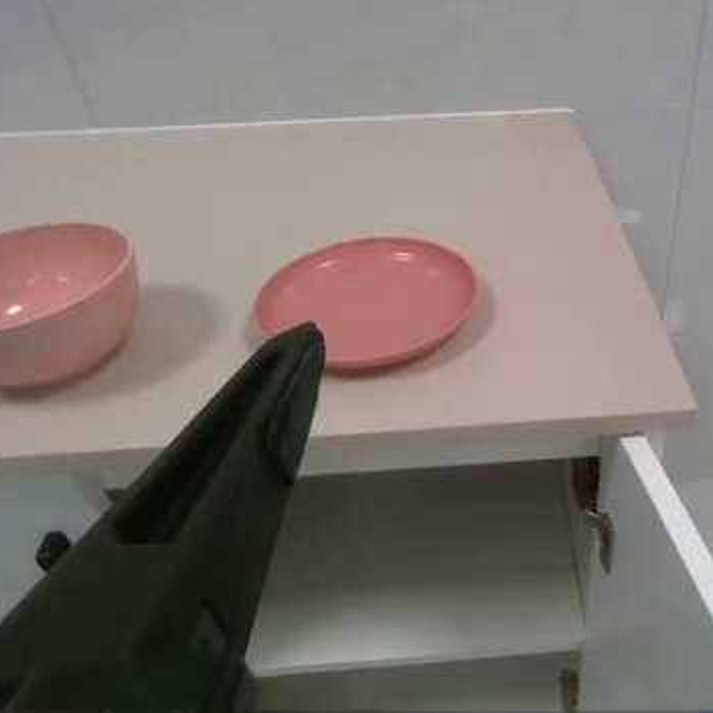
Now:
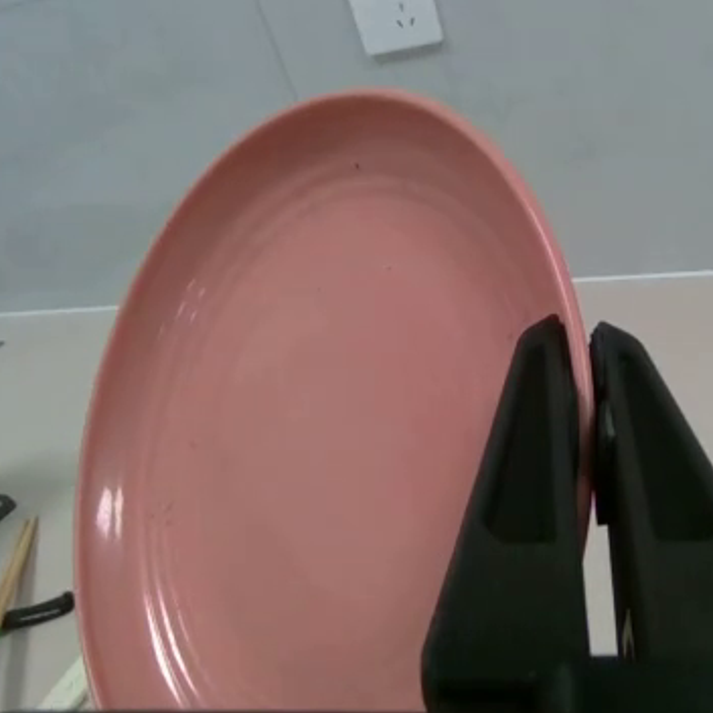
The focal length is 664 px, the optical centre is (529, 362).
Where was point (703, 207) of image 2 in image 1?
[404, 49]
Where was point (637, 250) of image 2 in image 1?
[351, 86]
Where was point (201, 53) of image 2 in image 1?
out of view
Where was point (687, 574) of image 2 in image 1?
on the gripper
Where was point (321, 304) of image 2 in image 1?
out of view
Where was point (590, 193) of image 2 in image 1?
[308, 30]
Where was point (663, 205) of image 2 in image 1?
[371, 45]
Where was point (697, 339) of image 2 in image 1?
[405, 143]
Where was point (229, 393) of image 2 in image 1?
out of view
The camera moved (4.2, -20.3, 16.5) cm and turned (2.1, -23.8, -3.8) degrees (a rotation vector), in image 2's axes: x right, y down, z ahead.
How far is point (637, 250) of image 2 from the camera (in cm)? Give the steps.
In image 1: (351, 86)
Lens distortion: small
Without the rotation = (351, 86) rotated by (-2.1, 23.8, 3.8) degrees = (649, 117)
Parallax in y = 117 - 250 = -133 px
Pixels from centre = 117 - 362 = -245 px
Depth = (focal length * move down - pixels from centre * move ahead) / parallax = (664 * (-20.3) - (-245) * 16.5) / (-133) = (-13479.2 - (-4042.5)) / (-133) = -9436.7 / (-133) = 71.0 cm
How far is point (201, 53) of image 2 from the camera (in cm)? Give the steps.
In image 1: out of view, so can't triangulate
Depth ~ 70.1 cm
